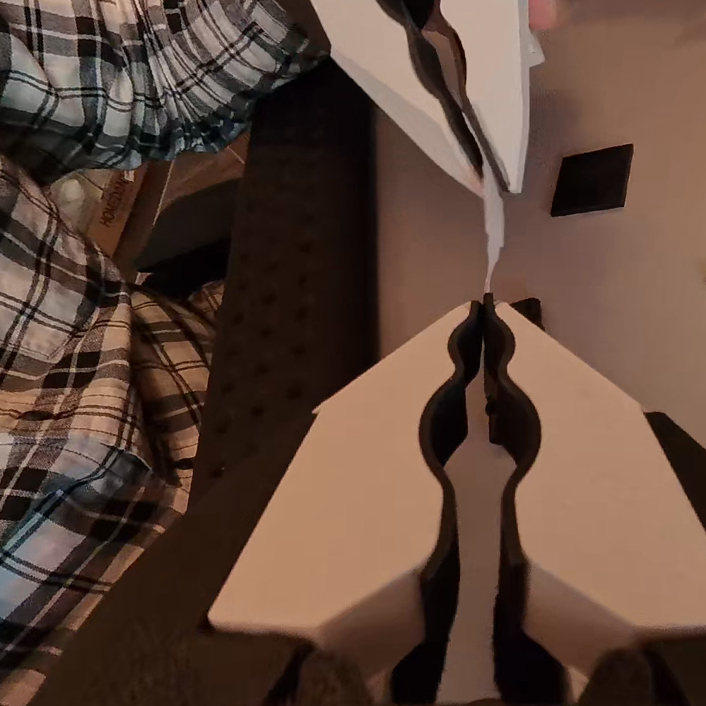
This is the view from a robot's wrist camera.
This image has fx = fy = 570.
Checking: how far is the spot at (190, 215) from my camera right now?
A. 68.8 centimeters B. 25.4 centimeters C. 41.8 centimeters D. 113.3 centimeters

A

How far away does the spot at (19, 147) sit from the point where this was shot?
A. 44.8 centimeters B. 25.2 centimeters

A

distance from camera to the spot at (540, 84)?
A. 28.3 centimeters B. 79.9 centimeters C. 47.5 centimeters

A

